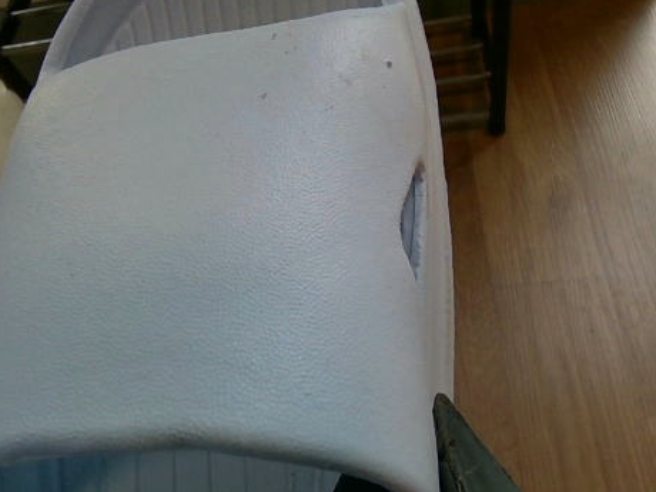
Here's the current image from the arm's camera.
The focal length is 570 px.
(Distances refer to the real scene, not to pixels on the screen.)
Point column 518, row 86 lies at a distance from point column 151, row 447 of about 28 inches.
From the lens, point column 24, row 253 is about 3 inches away.
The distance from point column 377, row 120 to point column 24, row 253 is 2 inches.
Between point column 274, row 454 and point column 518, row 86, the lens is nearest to point column 274, row 454.
